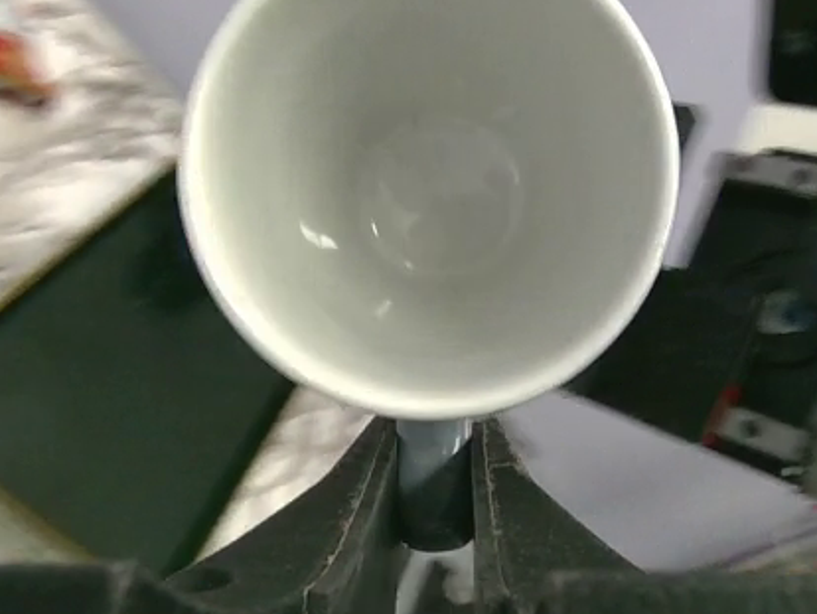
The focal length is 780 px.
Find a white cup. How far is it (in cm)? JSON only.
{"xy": [429, 160], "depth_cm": 13.8}
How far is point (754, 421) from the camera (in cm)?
22.5
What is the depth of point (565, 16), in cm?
10.7
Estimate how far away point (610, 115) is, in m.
0.113
